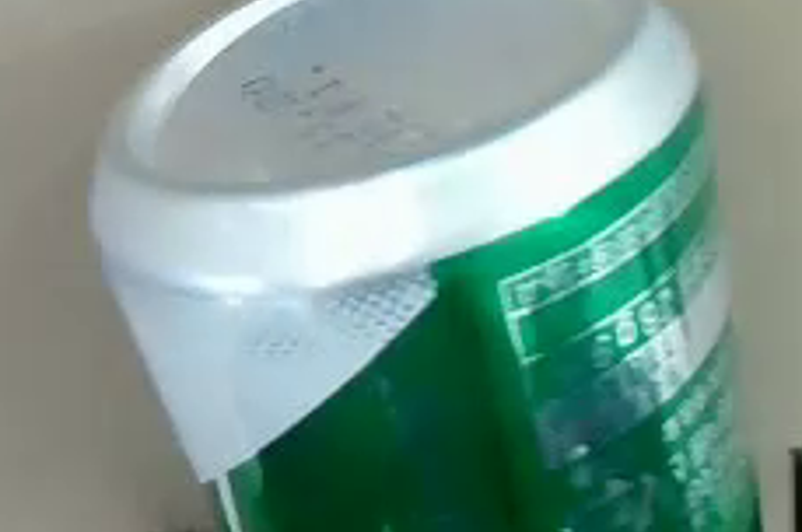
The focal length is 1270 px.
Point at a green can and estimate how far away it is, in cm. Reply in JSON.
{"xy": [488, 505], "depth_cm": 10.1}
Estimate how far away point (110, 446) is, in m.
0.13
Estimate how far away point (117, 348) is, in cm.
12.6
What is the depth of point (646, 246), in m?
0.10
